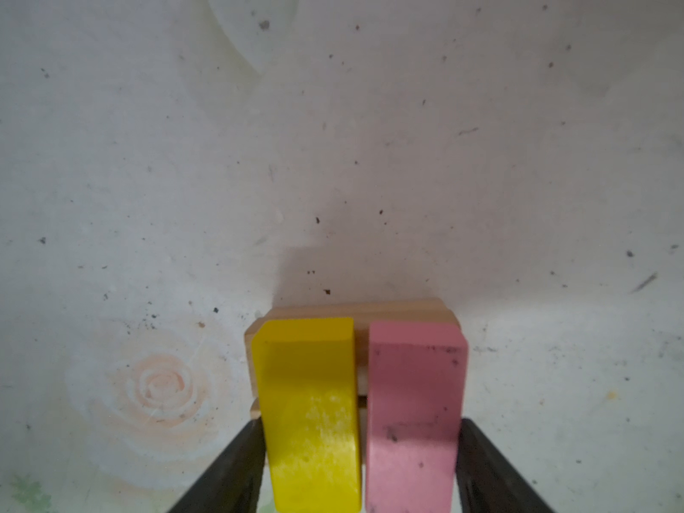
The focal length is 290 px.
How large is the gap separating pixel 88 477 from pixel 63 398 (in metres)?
0.047

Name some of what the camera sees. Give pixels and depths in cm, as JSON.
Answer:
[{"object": "pink wooden slab", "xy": [414, 400], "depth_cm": 8.0}, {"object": "yellow wooden bar", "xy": [312, 400], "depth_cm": 8.4}]

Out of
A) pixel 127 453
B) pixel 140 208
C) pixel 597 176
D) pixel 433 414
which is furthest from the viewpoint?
pixel 127 453

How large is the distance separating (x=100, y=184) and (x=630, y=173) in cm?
21.0

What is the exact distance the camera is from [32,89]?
12.2 cm

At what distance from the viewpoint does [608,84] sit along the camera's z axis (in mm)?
100

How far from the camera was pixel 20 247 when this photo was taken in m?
0.136

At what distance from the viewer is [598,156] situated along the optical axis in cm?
10.4

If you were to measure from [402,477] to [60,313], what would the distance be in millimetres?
164

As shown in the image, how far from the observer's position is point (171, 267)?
131mm

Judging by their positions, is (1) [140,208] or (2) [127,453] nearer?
(1) [140,208]

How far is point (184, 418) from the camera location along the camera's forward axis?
0.479ft

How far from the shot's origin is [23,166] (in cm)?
12.9

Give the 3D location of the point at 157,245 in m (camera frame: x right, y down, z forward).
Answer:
(-0.079, -0.004, 0.130)

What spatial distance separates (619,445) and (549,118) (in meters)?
0.145

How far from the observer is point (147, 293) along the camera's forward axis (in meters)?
0.135

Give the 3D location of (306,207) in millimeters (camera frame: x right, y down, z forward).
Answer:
(-14, -18, 120)

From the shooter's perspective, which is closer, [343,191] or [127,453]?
[343,191]
